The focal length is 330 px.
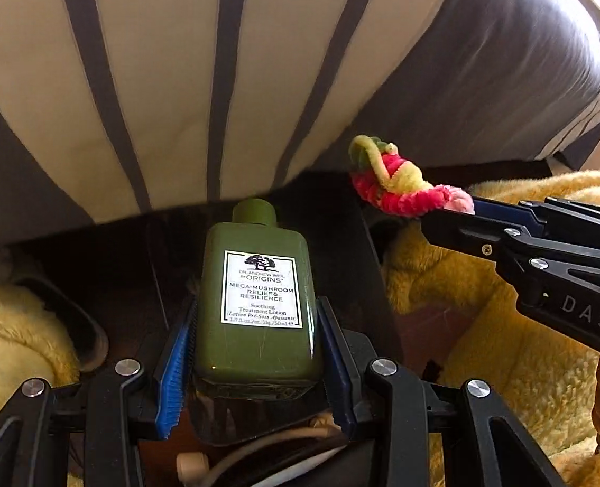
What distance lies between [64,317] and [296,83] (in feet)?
1.165

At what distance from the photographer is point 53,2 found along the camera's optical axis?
0.056m

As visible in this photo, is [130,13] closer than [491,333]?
Yes

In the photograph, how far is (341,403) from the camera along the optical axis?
0.077 m

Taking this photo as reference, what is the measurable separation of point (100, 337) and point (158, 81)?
0.372 meters

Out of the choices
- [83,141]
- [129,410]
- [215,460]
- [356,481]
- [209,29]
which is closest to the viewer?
[129,410]

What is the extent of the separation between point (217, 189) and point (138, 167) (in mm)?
69

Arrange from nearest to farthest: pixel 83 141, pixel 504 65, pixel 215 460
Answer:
pixel 83 141, pixel 504 65, pixel 215 460

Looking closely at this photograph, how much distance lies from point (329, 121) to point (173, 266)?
0.496 ft

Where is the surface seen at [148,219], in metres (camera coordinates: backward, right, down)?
(-0.234, -0.117, -0.018)

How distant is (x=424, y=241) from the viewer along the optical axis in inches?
14.09

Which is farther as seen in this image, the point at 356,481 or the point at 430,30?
the point at 356,481

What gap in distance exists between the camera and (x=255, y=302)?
0.101 meters

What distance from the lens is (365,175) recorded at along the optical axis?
0.555 feet

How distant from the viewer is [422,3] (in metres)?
0.108

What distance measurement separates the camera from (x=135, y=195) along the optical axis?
196 millimetres

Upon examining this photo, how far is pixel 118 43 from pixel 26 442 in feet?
0.394

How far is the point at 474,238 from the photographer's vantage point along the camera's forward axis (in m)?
0.125

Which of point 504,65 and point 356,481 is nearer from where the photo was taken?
point 504,65

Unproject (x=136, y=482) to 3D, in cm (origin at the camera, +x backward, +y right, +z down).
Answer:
(-4.2, -2.7, 4.4)

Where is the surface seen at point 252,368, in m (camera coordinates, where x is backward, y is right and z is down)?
(-0.087, -0.013, 0.036)

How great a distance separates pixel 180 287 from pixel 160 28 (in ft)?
0.591

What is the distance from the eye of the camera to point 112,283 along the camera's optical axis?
1.292 feet
